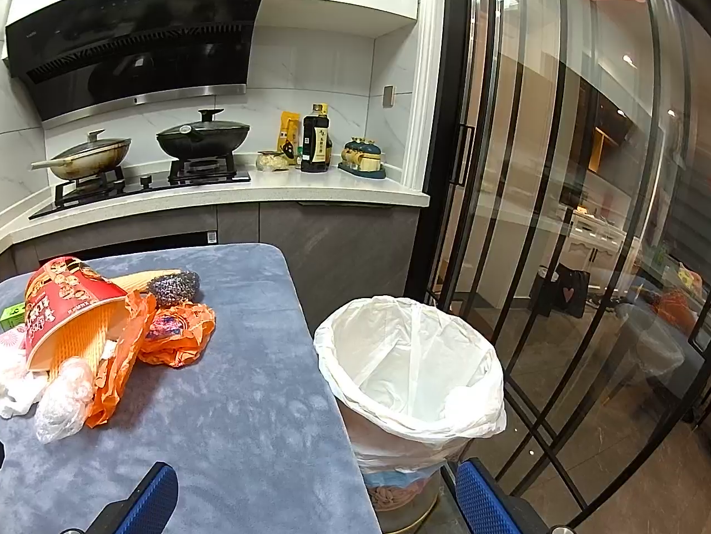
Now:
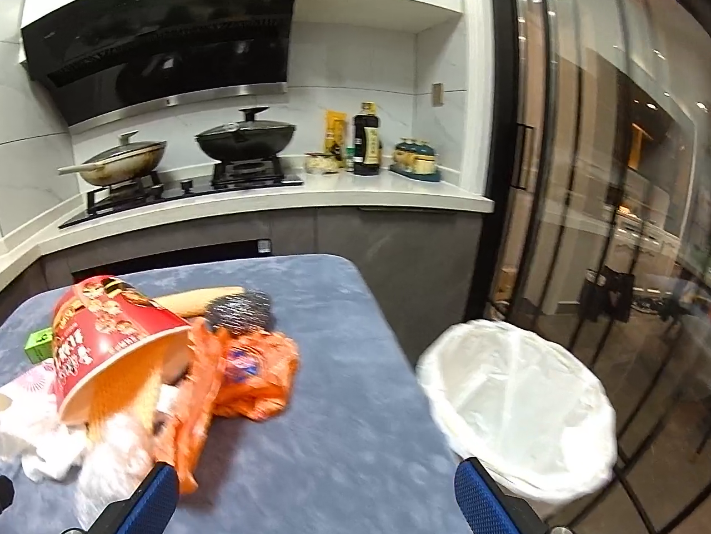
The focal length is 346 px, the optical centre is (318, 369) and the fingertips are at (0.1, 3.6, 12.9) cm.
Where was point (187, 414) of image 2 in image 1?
[118, 353]
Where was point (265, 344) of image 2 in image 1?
[189, 311]
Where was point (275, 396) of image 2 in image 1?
[191, 349]
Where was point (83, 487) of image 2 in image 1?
[41, 411]
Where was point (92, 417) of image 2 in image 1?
[53, 366]
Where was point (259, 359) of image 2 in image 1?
[183, 323]
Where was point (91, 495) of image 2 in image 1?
[47, 416]
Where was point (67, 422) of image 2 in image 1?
[33, 369]
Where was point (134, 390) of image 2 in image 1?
[85, 345]
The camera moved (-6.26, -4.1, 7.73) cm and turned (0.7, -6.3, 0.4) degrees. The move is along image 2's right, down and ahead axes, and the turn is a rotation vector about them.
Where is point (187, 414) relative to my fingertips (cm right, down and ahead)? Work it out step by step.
Same point in image 1: (118, 353)
Lens distortion: too large to triangulate
Depth ≈ 22.7 cm
Right of the camera ≈ -9.1 cm
Down from the camera ≈ 3.1 cm
Offset = (right, down, depth) - fingertips = (-9.1, 3.1, 22.7) - (0.1, 3.6, 12.9) = (-9.2, -0.5, 9.8) cm
If I closed now, would that point be between the fingertips? no
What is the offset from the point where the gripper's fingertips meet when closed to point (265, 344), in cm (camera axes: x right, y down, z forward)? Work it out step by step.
Same point in image 1: (189, 311)
Lens distortion: too large to triangulate
Depth ≈ 35.5 cm
Right of the camera = (x - centre x) · depth / focal length = (265 - 318) · 35.5 / 346 = -5.4 cm
Down from the camera = (y - centre y) · depth / focal length = (344 - 369) · 35.5 / 346 = -2.6 cm
Offset = (right, down, depth) - fingertips = (-5.4, -2.6, 35.5) - (0.1, 3.6, 12.9) = (-5.5, -6.2, 22.6) cm
If I closed now, would that point be between the fingertips? no
